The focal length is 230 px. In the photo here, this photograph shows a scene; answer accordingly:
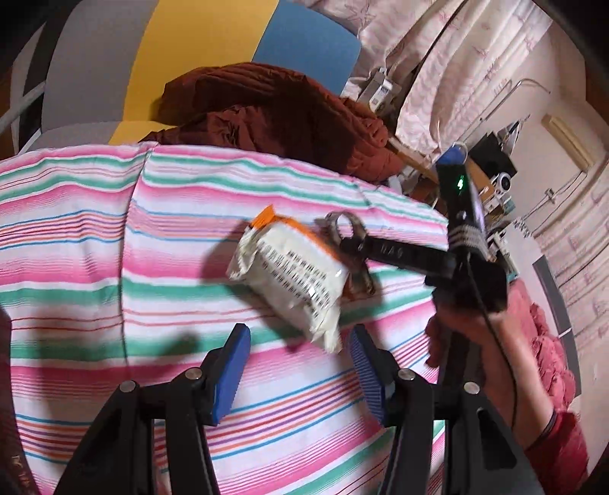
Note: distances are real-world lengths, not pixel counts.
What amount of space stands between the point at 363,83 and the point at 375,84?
0.209 feet

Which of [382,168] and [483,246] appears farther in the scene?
[382,168]

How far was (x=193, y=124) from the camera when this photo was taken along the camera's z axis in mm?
440

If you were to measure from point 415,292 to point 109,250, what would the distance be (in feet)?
1.269

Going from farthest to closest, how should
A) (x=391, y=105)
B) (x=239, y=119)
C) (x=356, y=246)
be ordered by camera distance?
(x=391, y=105), (x=239, y=119), (x=356, y=246)

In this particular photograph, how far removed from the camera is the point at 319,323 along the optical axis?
6.23 inches

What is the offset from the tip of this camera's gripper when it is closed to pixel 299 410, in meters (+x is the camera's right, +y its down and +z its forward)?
(0.001, 0.079, 0.028)

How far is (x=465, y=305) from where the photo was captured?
5.28 inches

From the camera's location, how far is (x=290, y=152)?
505mm

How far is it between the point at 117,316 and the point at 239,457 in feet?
0.428

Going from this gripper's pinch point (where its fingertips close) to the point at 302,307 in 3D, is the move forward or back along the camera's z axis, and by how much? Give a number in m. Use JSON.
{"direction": "forward", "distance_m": 0.029}

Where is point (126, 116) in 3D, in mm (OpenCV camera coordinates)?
(-555, -482, 479)

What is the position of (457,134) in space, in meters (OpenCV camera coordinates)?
(1.078, -0.893, 1.127)

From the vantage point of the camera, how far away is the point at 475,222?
13.4 cm

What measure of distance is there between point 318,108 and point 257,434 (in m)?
0.538

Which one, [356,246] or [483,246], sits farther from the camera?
[356,246]

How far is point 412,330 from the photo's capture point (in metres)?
0.276

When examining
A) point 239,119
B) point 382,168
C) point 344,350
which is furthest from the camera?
point 382,168

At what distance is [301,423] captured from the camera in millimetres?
153

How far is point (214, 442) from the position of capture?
117 millimetres

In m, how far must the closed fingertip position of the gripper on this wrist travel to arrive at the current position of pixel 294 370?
0.069

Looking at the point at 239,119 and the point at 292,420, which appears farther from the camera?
the point at 239,119

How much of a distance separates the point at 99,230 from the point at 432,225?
64.9cm

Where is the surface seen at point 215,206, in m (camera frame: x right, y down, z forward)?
(-0.088, -0.063, 0.230)

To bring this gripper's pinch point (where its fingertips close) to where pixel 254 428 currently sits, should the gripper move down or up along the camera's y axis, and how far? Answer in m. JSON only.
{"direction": "down", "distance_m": 0.081}

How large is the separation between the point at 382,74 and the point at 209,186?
3.567 ft

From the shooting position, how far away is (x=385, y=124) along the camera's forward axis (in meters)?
1.010
